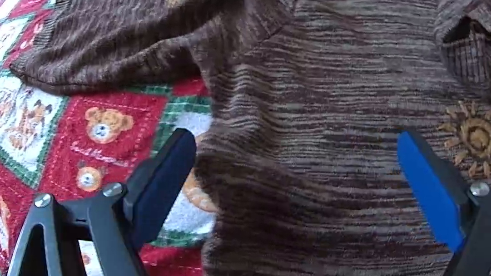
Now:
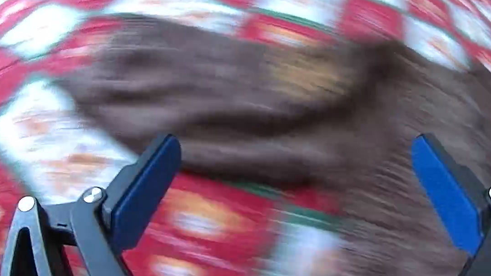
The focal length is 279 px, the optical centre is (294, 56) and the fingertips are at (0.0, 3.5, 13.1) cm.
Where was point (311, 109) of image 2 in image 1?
[186, 7]
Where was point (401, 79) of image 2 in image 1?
out of view
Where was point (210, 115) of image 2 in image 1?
[109, 41]
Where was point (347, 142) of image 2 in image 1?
[223, 23]
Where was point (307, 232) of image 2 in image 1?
[187, 118]
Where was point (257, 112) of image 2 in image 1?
[143, 25]
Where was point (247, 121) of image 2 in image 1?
[136, 37]
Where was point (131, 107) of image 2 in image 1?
[60, 60]
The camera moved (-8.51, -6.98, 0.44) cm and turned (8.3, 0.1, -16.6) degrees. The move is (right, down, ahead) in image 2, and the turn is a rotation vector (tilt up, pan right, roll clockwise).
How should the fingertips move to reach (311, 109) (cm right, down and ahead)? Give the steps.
Match in image 1: (186, 7)
Lens distortion: small
Corrected for the turn = (186, 7) rotated by (-8.3, -0.1, 16.6) degrees = (200, 19)
Parallax in x = 200 - 311 = -111 px
Pixels from centre = 200 - 294 = -94 px
Depth = (focal length * move right - pixels from centre * move ahead) / parallax = (279 * (-8.51) - (-94) * 0.44) / (-111) = (-2374.29 - (-41.36)) / (-111) = -2332.93 / (-111) = 21.0 cm
Right of the camera = (x - centre x) * depth / focal length = (311 - 294) * 21.0 / 279 = 1.3 cm
Down from the camera = (y - centre y) * depth / focal length = (109 - 56) * 21.0 / 279 = 4.0 cm
From the fingertips = (right, down, depth) - fingertips = (1.3, 4.0, 21.0) - (0.0, 3.5, 13.1) = (1.3, 0.5, 7.9) cm
Between the fingers? no
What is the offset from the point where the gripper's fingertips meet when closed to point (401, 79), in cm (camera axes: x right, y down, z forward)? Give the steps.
Match in image 1: out of view, so can't triangulate
Depth ~ 25.3 cm
Right of the camera ~ 10.3 cm
Down from the camera ~ 2.2 cm
From the fingertips = (right, down, depth) - fingertips = (10.3, 2.2, 25.3) - (0.0, 3.5, 13.1) = (10.3, -1.3, 12.2) cm
Between the fingers? no
